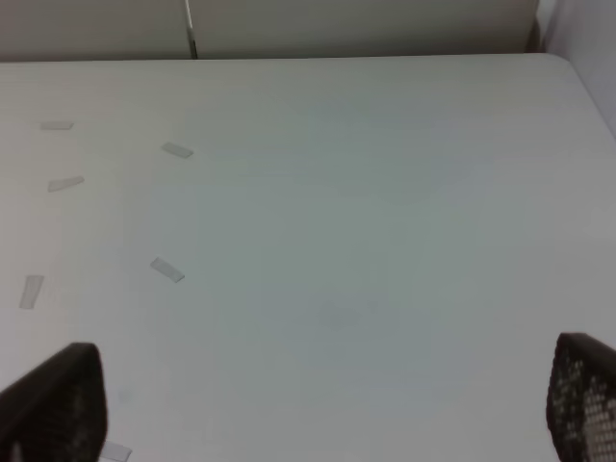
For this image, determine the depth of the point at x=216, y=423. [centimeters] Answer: about 38.8 centimeters
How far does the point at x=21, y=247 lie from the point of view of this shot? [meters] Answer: about 0.489 meters
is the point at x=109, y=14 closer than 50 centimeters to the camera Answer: no
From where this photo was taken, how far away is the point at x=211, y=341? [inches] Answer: about 16.9 inches
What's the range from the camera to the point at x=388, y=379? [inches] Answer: about 16.1 inches
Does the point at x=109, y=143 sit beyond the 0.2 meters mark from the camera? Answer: yes
